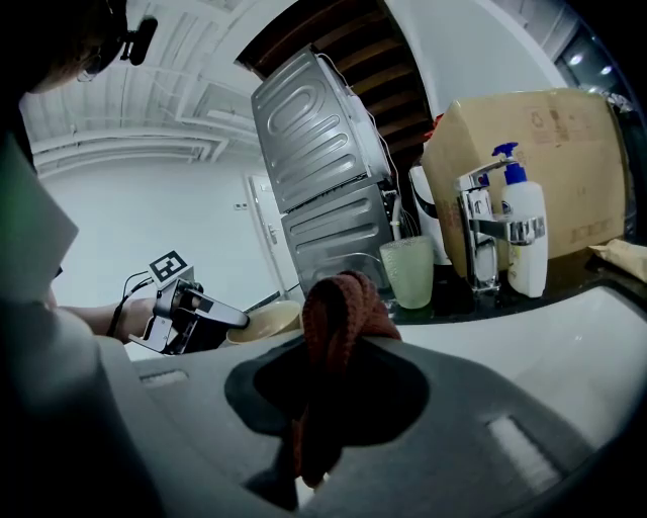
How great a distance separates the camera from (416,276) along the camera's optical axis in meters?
0.20

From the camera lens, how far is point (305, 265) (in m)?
0.76

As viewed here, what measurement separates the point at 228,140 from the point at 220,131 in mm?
166

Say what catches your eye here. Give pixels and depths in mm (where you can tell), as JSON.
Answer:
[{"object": "tap", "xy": [485, 238]}, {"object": "cloth", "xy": [339, 314]}, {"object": "bowl", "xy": [266, 322], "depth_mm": 225}]

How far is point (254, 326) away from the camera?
0.21 metres

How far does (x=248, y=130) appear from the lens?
1.54 meters

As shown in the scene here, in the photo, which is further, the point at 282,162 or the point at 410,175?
the point at 410,175

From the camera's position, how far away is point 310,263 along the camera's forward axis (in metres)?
0.74

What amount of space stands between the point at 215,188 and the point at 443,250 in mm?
2621

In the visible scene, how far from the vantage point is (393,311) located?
0.741 feet

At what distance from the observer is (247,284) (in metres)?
1.96

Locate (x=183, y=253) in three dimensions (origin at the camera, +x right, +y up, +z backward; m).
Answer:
(-1.606, 0.006, -1.352)

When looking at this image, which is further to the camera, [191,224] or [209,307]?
[191,224]

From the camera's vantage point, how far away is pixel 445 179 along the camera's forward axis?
1.116 ft

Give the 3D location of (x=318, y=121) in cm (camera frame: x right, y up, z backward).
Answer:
(-3.0, 55.2, -52.1)

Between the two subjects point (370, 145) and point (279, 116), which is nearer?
point (370, 145)

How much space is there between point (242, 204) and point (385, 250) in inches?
93.95

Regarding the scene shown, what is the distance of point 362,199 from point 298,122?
470 mm
